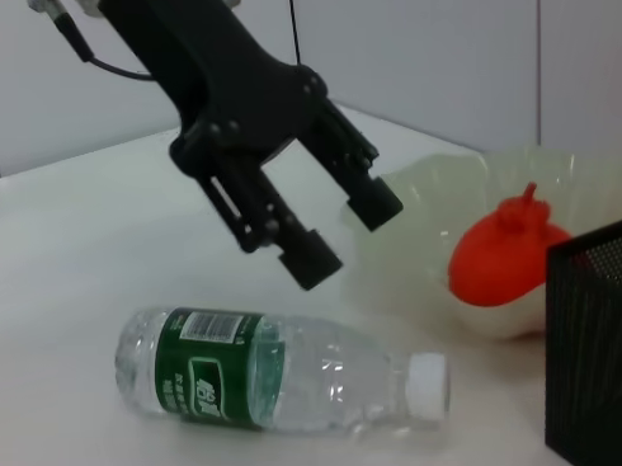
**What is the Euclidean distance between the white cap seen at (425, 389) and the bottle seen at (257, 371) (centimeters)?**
Best guess: 8.5 cm.

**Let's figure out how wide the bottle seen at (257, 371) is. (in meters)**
About 0.058 m.

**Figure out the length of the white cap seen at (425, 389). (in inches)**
Roughly 1.3 in.

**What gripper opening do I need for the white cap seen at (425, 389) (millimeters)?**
Roughly 21 mm.

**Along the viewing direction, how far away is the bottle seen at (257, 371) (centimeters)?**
The camera is 40.1 cm from the bottle seen at (257, 371).

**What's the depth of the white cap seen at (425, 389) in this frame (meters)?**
Approximately 0.381 m.

